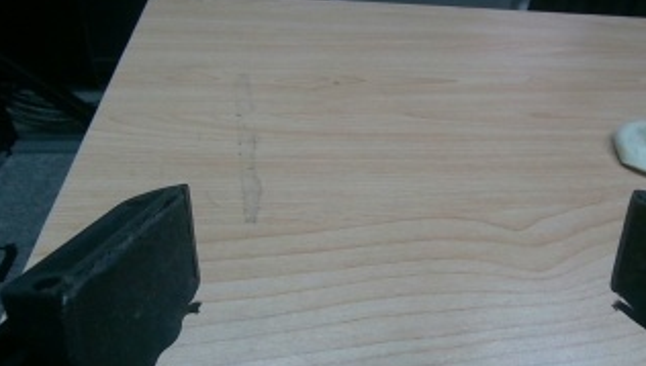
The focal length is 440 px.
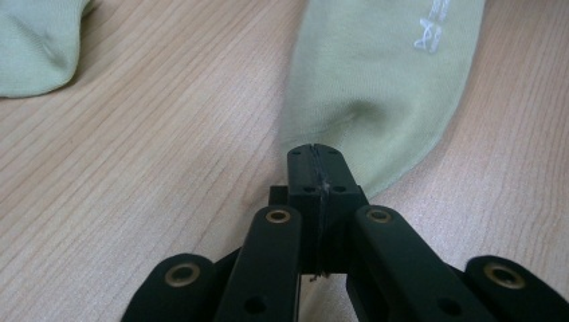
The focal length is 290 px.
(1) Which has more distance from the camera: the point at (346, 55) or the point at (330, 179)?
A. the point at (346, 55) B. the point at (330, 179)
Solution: A
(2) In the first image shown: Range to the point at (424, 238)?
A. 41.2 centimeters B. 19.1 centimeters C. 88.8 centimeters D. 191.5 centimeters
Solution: B
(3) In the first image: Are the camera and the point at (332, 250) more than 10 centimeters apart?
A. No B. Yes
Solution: B
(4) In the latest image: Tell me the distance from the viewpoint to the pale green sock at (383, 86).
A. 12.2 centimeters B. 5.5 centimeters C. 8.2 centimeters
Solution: A
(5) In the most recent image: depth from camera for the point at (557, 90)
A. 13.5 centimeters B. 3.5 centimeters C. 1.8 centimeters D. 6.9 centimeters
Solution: A
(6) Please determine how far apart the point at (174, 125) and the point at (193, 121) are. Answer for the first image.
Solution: 1.1 centimeters.
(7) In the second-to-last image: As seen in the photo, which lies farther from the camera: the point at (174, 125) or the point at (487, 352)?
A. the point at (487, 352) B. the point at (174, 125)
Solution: B
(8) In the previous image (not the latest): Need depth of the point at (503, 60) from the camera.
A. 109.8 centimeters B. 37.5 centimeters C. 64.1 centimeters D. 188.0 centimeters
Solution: B
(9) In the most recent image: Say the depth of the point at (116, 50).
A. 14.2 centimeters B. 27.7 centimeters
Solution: A
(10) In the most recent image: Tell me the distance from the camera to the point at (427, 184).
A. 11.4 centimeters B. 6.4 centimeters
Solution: A
